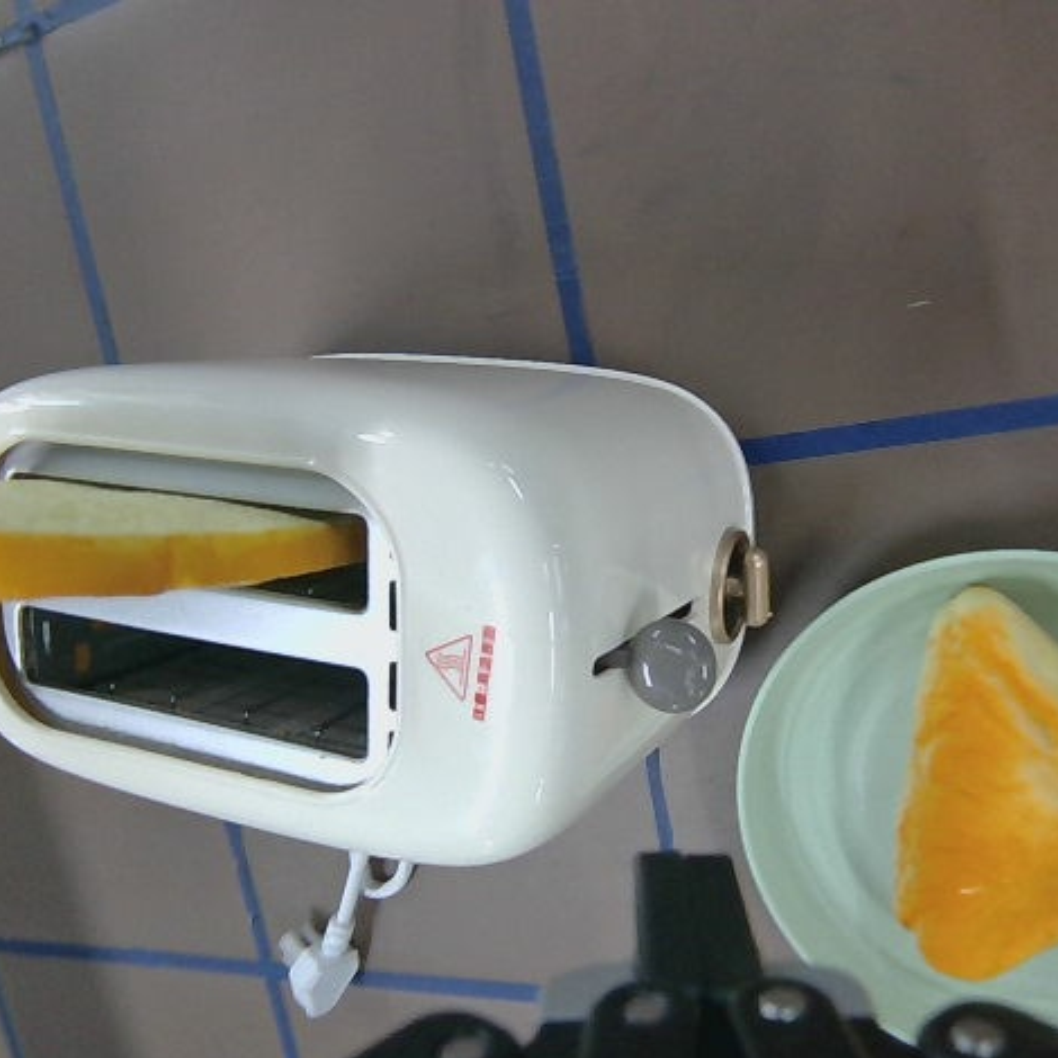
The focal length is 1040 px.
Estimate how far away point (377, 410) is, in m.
0.260
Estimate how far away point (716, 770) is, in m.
0.429
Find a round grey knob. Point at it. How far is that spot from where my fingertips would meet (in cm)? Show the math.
Where the fingertips would meet: at (684, 924), depth ≈ 16.0 cm
Round grey knob: at (669, 658), depth ≈ 26.2 cm
Forward = object depth − fingertip depth = 26.2 − 16.0 = 10.2 cm
Right of the fingertips ≈ 0.3 cm
Down from the fingertips ≈ -2.9 cm
Distance = √(forward² + right² + down²) = √(10.2² + 0.3² + (-2.9)²) = 10.6 cm
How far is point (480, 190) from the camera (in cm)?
40.7
